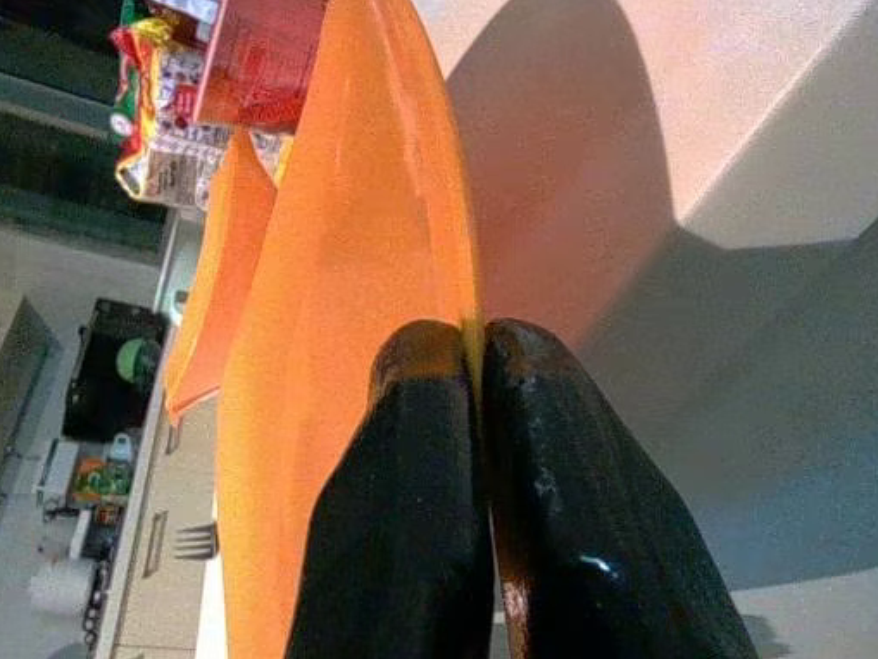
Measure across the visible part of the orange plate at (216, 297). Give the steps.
Actual span: about 14.6 cm
Endpoints: (189, 406), (253, 151)
Span in pixels = sqrt((253 - 189)^2 + (406 - 151)^2) = 263 px
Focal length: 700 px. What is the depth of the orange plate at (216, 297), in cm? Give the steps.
Distance = focal length * actual span / span in pixels = 700 * 14.6 / 263 = 38.9 cm
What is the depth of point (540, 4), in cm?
17.8
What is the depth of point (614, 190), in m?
0.135
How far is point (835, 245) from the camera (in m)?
0.125
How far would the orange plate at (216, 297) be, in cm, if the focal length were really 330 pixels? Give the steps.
Distance = focal length * actual span / span in pixels = 330 * 14.6 / 263 = 18.3 cm
